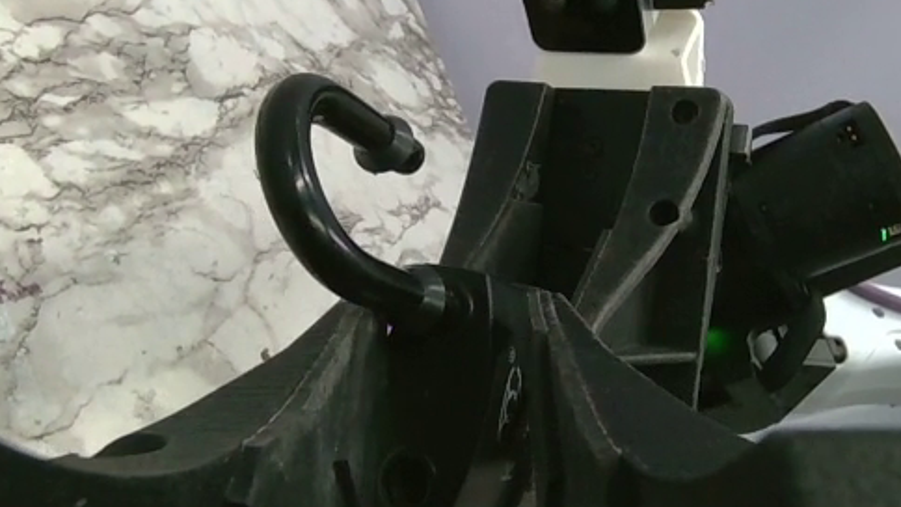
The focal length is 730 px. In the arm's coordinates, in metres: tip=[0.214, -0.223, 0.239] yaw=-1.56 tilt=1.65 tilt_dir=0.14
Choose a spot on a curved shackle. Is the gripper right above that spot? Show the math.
Curved shackle: at (406, 299)
Spot straight below the gripper: (457, 308)
Gap right in the picture ≈ -0.017 m
Gap up in the picture ≈ -0.012 m
Picture right, in the arm's axes = (cos(yaw), sin(yaw)) = (cos(-1.56), sin(-1.56)) = (0.011, -1.000)
Picture up, in the arm's axes = (-sin(yaw), cos(yaw)) = (1.000, 0.011)
Move = gap right × picture right + gap up × picture up = -0.017 × (0.011, -1.000) + (-0.012) × (1.000, 0.011) = (-0.012, 0.017) m
New position = tip + move = (0.214, -0.223) + (-0.012, 0.017) = (0.202, -0.206) m
Distance to move = √((-0.012)² + 0.017²) = 0.021 m
Lined up (within 0.02 m)? 0.021 ≥ 0.02, so no
